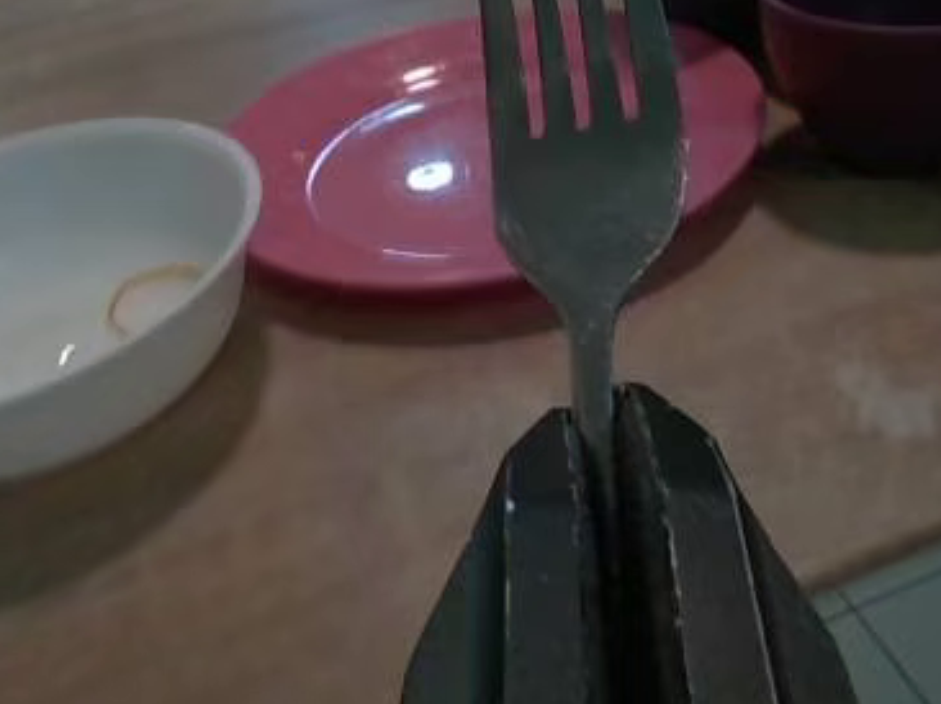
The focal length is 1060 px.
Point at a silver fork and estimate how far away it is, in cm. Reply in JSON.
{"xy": [590, 199], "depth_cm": 12.2}
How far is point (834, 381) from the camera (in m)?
0.272
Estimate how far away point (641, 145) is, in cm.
12.6
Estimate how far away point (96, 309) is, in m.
0.324
